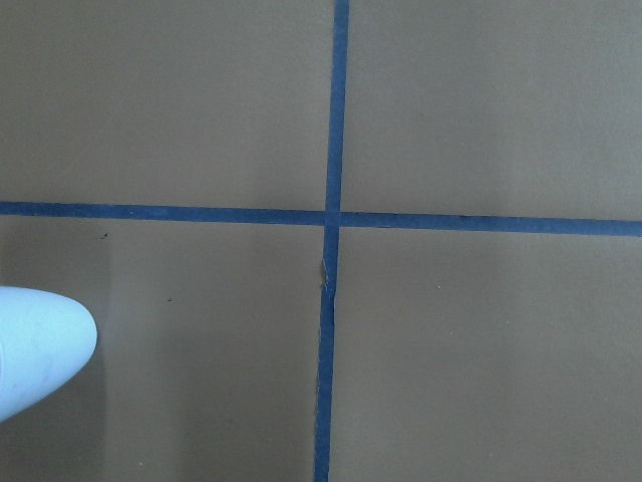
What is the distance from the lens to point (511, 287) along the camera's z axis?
0.307m

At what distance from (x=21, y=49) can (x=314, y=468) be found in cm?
36.3

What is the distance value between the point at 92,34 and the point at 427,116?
0.811ft

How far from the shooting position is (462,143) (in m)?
0.314

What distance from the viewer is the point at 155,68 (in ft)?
1.083

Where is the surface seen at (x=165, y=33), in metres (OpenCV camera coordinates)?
(-0.112, -0.147, 0.331)

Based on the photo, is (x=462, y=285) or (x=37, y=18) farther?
(x=37, y=18)

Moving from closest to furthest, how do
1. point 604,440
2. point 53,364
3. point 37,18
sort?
point 53,364 → point 604,440 → point 37,18

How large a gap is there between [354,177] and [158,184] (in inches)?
5.39

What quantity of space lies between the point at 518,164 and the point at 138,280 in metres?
0.271

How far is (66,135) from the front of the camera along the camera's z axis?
33.1cm

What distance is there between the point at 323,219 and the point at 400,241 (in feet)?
0.179

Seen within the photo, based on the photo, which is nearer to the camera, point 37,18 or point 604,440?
point 604,440

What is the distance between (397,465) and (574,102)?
0.882 feet

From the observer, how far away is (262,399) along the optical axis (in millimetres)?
313

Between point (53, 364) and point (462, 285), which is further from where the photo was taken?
point (462, 285)

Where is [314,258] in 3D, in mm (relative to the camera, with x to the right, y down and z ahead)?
(-5, 13, 316)

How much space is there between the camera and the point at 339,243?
1.036ft

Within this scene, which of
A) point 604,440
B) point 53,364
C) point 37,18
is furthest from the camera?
point 37,18

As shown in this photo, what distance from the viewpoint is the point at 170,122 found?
0.327 metres

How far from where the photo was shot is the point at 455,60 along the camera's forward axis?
12.50 inches

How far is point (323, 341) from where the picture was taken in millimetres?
313

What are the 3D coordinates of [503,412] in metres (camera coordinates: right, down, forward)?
(0.118, 0.113, 0.303)
